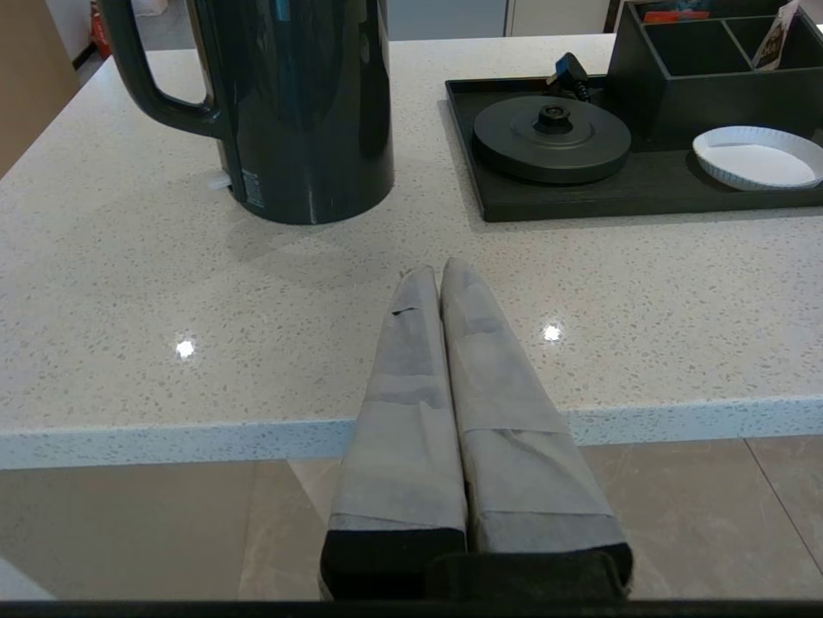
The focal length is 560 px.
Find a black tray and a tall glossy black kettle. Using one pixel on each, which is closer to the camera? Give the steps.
Black tray: at (663, 184), depth ~ 46.8 cm
Tall glossy black kettle: at (292, 111), depth ~ 36.8 cm
Depths: 36.8 < 46.8
Closer to the camera: tall glossy black kettle
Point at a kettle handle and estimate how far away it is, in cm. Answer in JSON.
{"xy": [193, 117], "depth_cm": 36.4}
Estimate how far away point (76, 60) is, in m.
2.499
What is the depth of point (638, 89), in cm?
51.5
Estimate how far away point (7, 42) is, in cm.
186.8
